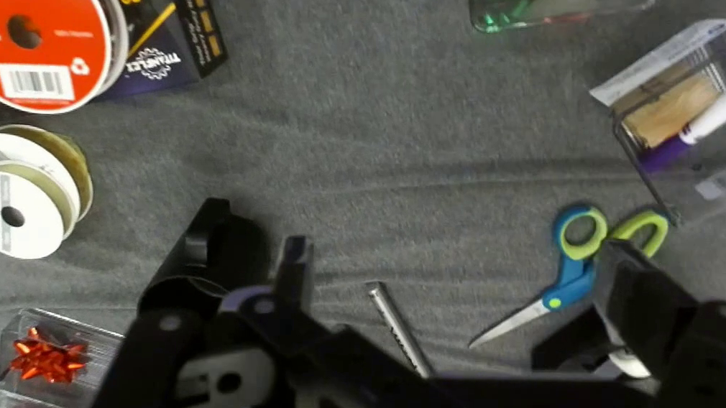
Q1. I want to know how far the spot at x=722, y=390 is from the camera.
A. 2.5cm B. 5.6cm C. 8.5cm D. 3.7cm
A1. C

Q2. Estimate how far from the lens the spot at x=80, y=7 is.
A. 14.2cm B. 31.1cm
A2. B

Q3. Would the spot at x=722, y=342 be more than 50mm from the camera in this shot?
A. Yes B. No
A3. A

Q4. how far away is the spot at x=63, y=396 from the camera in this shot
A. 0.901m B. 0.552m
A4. B

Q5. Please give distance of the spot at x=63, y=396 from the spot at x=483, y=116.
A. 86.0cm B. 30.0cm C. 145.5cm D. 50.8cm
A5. D

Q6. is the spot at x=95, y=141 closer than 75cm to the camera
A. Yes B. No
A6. A

